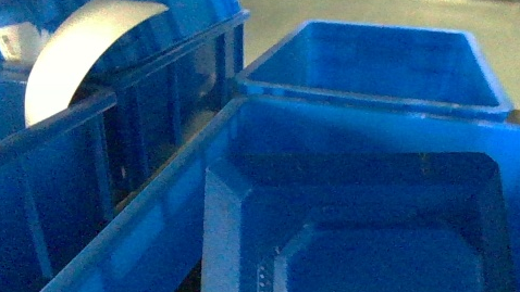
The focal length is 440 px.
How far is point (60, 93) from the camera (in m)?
0.45
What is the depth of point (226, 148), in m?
0.43
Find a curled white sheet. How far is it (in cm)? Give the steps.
Location: (77, 56)
Opposite edges: (24, 105), (131, 0)
Size in the image = √((131 − 24)² + (105 − 0)²) = 150 px
Actual size ≈ 16.5 cm
Distance = focal length × actual size / size in the image = 440 × 16.5 / 150 = 48.4 cm
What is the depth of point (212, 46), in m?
0.77
